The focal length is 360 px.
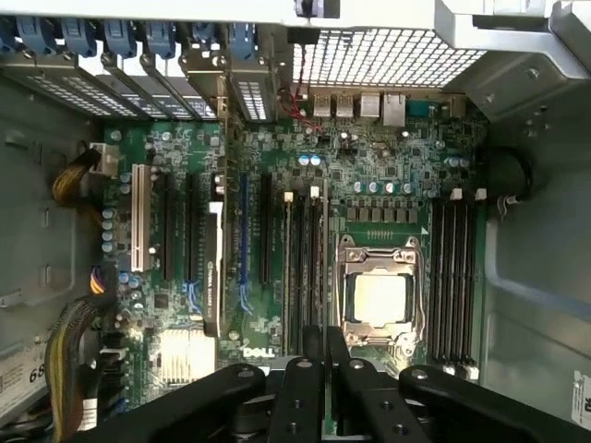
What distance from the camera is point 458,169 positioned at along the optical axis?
30.7 centimetres

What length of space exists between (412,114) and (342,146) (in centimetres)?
6.3

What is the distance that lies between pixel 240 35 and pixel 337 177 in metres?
0.151

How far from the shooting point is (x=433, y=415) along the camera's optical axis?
95mm

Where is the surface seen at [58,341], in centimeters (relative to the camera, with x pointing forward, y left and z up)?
(21.9, 14.4, -7.0)

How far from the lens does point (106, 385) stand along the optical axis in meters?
0.293

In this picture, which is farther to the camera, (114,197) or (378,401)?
(114,197)

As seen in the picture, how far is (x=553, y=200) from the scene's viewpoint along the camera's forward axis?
234 mm

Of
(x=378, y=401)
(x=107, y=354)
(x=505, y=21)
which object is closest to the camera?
(x=378, y=401)

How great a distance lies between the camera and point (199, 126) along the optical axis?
11.88 inches

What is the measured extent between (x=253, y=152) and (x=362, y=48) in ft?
0.424

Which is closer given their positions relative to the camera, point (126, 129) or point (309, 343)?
point (309, 343)

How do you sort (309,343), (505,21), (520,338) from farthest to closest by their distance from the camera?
(520,338) → (505,21) → (309,343)

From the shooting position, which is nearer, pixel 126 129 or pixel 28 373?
pixel 28 373

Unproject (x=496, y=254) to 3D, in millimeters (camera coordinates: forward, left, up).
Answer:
(299, -167, -24)

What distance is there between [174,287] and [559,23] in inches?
11.83

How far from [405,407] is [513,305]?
23.8cm

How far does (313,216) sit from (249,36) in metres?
0.155

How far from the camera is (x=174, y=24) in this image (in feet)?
0.590

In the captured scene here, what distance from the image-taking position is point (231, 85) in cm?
21.4

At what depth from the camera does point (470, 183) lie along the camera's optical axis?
308mm

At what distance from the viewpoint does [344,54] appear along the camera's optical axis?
214 millimetres

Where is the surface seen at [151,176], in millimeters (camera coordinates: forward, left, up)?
(290, 114, 39)
